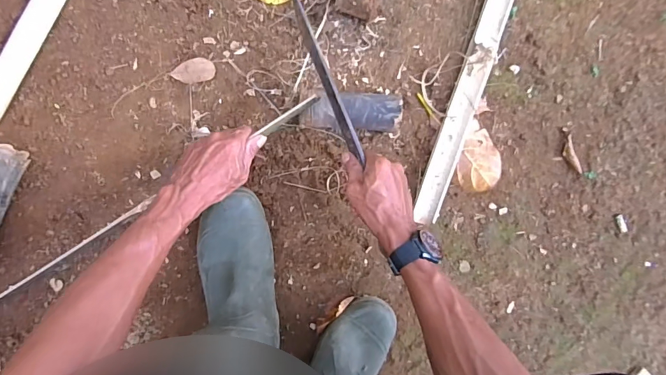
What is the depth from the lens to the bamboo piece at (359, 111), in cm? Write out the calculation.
Edges: (300, 116), (402, 116)
True size parallel to the image plane ≈ 14.0 cm
Apparent size = 402 − 300 = 102 px
Focal length ≈ 410 px
Depth = focal length × true size / apparent size = 410 × 14.0 / 102 = 56.3 cm
